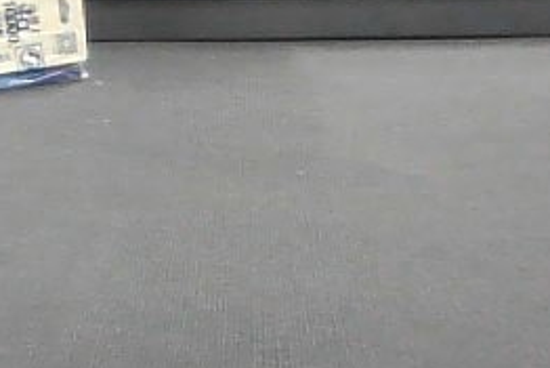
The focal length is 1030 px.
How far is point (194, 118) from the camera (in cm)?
74.8
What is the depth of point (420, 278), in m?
0.476
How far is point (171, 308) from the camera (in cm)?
44.9
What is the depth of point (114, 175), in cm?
62.6
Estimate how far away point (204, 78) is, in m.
0.852
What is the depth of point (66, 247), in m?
0.517
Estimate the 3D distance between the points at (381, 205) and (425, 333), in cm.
16.6
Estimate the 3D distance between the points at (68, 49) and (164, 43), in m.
0.170
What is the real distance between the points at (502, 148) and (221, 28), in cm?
41.4
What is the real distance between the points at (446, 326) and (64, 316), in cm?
16.1
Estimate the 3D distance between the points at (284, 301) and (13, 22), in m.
0.466
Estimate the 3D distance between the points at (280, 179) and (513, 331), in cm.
22.5
